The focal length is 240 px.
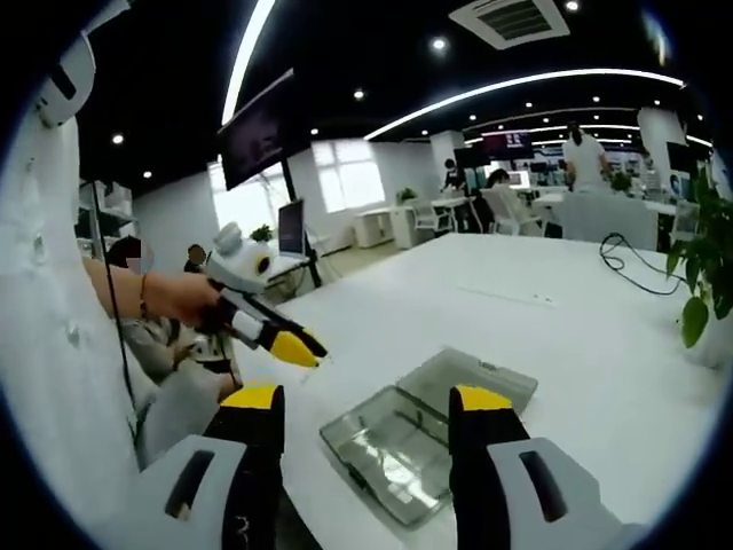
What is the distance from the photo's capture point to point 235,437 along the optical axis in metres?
0.06

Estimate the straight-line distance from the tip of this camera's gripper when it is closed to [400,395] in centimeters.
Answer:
18.8

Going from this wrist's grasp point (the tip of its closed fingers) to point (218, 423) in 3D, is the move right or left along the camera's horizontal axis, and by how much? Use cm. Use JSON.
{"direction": "left", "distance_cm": 6.0}

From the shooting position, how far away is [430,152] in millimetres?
6177

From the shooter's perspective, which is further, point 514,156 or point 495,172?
point 514,156

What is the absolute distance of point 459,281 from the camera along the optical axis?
0.67 meters

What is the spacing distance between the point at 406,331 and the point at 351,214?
518.0 cm

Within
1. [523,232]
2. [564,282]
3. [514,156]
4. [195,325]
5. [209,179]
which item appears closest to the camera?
[195,325]

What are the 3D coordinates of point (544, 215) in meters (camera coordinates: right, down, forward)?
(1.841, -0.664, 1.962)

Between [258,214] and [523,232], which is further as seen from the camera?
[258,214]

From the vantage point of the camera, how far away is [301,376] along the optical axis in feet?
1.39

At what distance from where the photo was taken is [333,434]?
248 mm

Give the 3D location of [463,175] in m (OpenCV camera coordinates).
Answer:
(1.597, -1.732, 3.550)

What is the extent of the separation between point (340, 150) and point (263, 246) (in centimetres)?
564.7

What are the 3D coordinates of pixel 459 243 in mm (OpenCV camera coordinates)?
(432, -170, 1068)

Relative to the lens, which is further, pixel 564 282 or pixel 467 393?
pixel 564 282

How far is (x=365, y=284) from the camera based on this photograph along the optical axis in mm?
830

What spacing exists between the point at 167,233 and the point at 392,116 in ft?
17.45

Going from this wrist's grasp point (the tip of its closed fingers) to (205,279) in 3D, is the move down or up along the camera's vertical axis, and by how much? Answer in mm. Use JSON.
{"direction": "up", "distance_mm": 63}

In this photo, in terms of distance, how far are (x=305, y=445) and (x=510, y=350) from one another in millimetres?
354

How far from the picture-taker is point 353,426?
0.877ft

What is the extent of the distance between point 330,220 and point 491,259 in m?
4.75

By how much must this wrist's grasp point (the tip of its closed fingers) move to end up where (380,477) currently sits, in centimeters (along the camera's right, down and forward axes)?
(1.1, 16.0, 8.0)

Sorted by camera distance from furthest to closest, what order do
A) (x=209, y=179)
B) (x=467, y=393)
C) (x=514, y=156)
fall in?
(x=209, y=179) → (x=514, y=156) → (x=467, y=393)

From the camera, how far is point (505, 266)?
0.68 meters

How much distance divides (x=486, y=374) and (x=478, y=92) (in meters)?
4.39

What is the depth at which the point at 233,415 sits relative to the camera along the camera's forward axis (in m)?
0.07
